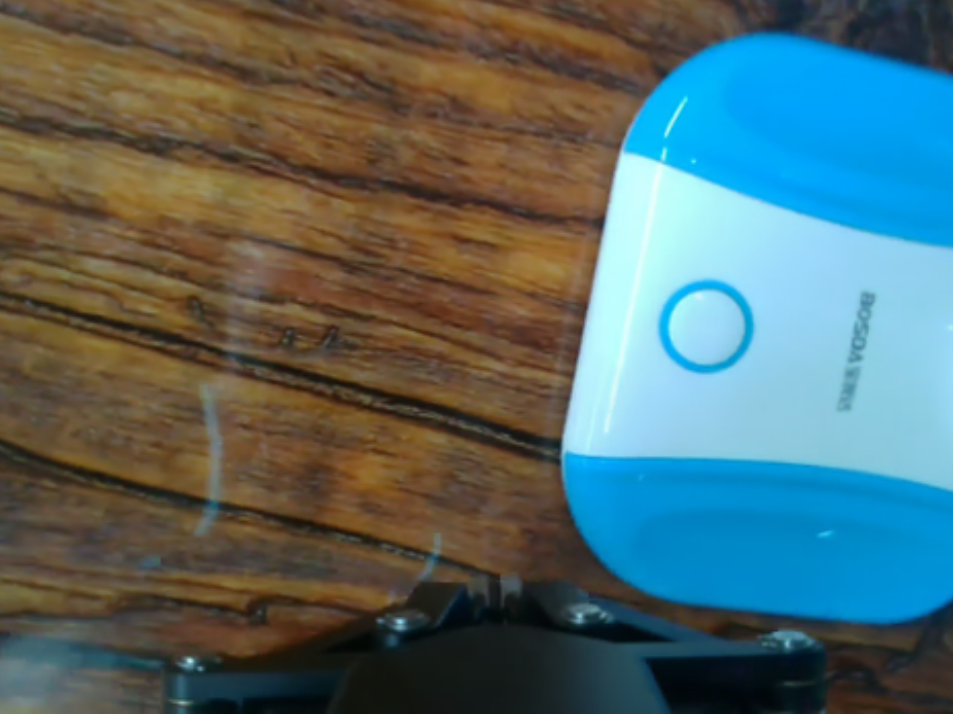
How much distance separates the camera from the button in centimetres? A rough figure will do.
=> Estimated at 26 cm.
